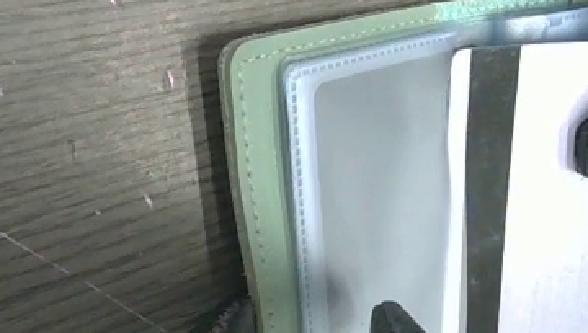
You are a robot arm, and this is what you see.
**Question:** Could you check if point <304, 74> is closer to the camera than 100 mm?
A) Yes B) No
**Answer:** B)

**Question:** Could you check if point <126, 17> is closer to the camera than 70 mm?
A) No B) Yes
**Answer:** A)

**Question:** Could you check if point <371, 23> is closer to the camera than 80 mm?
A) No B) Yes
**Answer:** A)

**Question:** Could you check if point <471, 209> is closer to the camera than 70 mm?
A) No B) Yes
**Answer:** A)

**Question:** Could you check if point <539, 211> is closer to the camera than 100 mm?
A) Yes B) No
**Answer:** B)

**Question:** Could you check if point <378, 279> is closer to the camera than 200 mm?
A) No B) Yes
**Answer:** B)

